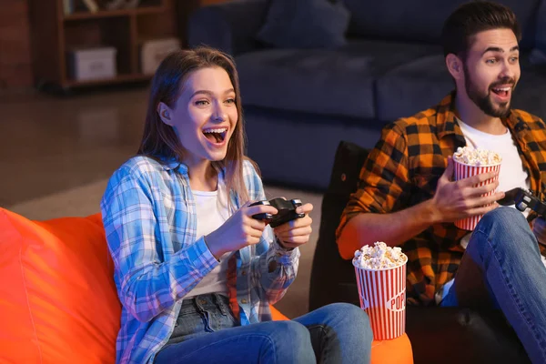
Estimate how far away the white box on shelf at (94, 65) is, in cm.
784.4
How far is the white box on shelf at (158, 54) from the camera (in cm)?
822.4
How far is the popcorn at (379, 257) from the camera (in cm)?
304.8
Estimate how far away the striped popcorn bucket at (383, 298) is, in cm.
308.1
